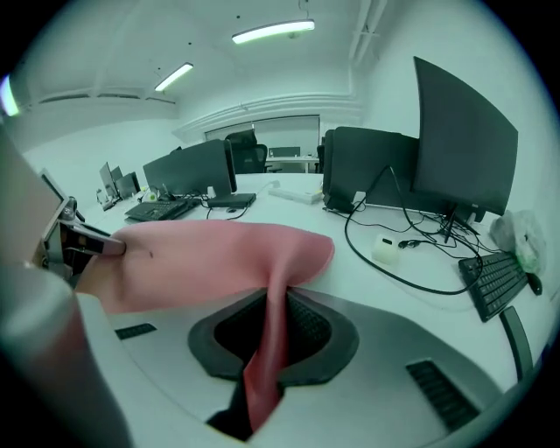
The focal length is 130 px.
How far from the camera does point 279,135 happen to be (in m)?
3.088

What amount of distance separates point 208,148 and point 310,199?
45.8 cm

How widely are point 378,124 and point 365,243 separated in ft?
8.755

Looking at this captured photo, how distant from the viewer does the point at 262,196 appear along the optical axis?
0.566m

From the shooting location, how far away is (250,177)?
1.008 metres

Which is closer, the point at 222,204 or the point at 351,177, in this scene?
the point at 351,177

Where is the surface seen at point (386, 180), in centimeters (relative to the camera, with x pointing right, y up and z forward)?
(33.8, 12.9, 34.3)

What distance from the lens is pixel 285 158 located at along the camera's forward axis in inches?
109.63

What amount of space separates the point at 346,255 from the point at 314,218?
15.8cm

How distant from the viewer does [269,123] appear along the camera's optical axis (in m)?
3.001

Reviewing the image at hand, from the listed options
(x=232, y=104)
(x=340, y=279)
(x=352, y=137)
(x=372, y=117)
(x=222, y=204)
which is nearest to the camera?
(x=340, y=279)

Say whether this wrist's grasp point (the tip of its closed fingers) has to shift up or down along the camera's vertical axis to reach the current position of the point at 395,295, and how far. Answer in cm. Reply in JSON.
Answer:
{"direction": "down", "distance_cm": 5.9}

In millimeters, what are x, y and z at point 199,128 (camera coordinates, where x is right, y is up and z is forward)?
(-2489, 2919, 3279)

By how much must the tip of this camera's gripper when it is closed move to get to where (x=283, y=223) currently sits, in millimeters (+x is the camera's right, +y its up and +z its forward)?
(19, 47, 250)

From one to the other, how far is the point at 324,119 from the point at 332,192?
3216 mm

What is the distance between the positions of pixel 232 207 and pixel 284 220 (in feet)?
0.711

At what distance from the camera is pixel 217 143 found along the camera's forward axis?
45.2 centimetres

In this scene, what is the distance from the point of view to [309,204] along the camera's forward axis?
0.460 meters

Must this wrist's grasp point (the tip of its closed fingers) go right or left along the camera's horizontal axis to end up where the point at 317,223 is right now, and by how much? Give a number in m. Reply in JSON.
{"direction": "right", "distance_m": 0.108}

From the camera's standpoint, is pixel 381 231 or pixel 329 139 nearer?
pixel 381 231

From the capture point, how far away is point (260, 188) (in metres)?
0.681

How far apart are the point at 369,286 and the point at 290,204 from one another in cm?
35.8

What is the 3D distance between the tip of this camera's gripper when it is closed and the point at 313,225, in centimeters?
25.7

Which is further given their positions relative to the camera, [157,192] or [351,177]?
[157,192]

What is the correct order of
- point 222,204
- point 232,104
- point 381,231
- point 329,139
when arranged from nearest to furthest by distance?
point 381,231, point 329,139, point 222,204, point 232,104

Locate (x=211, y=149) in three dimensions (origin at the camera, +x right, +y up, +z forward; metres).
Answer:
(-0.279, 0.295, 0.469)

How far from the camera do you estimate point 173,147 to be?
10.769ft
